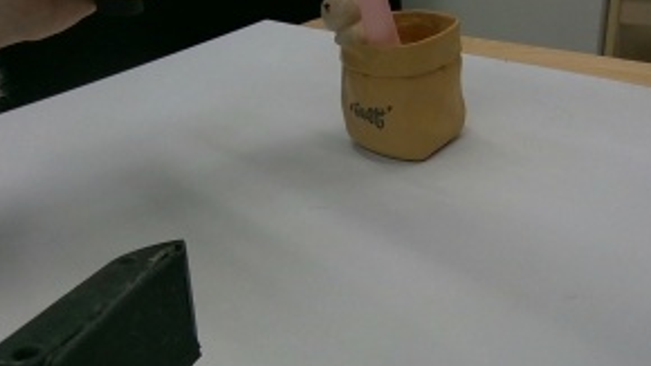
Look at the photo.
grip width for the tan holder: 7.6 cm.
camera-to-tan holder distance: 28.9 cm.
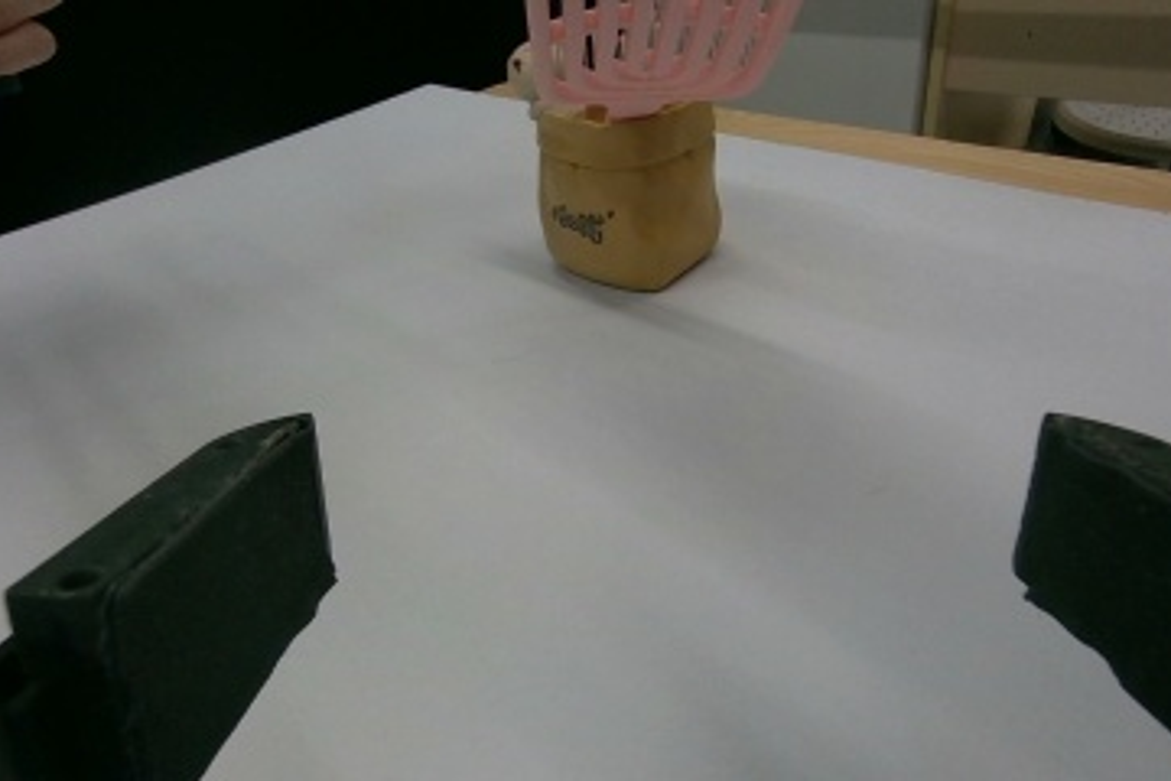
camera-to-tan holder distance: 28.7 cm.
